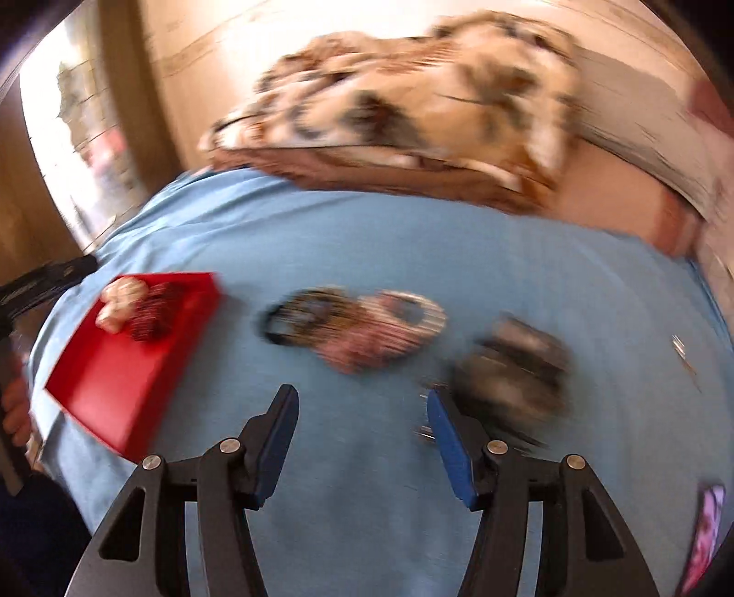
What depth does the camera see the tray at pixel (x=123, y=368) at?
25.2 centimetres
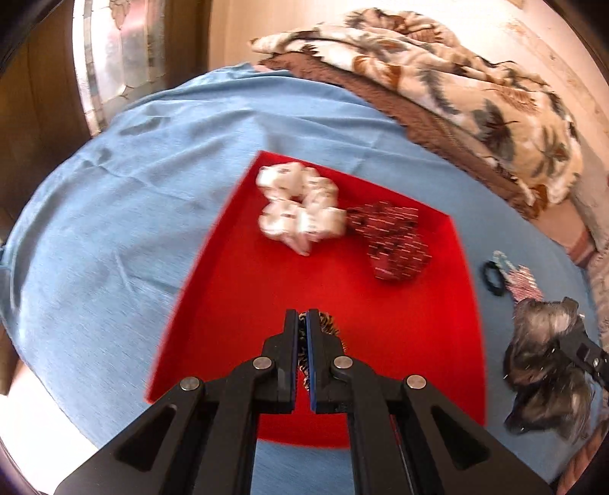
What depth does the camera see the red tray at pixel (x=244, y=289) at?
16.6 centimetres
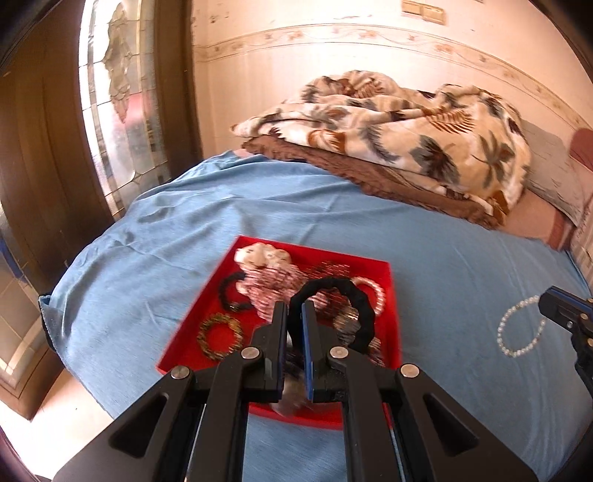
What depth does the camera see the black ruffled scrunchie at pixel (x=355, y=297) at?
13.5 centimetres
